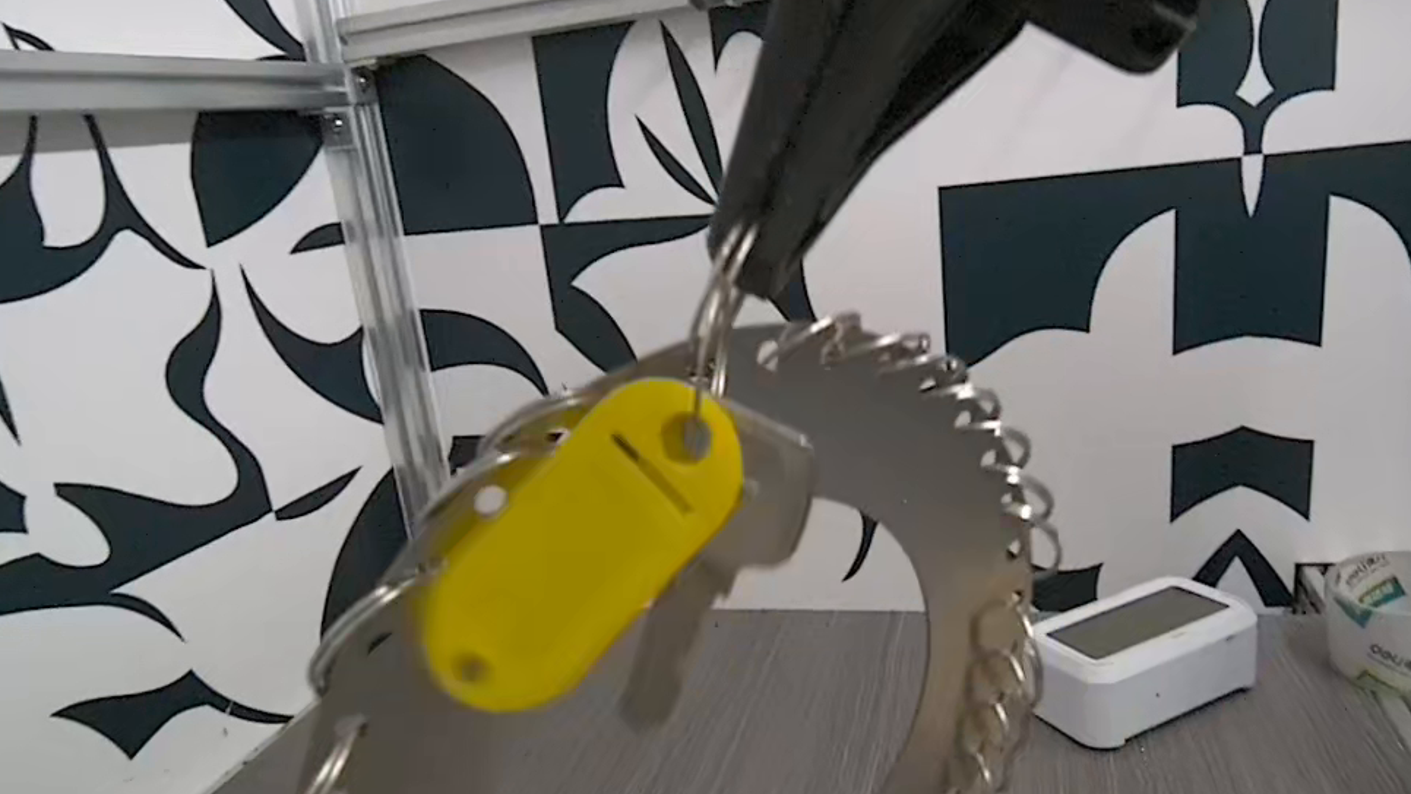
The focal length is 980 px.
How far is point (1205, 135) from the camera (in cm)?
67.4
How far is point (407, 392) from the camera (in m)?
0.863
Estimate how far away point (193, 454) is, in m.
0.673
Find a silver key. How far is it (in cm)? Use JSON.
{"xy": [765, 525], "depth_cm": 14.0}
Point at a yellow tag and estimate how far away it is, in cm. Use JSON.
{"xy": [550, 575], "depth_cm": 12.7}
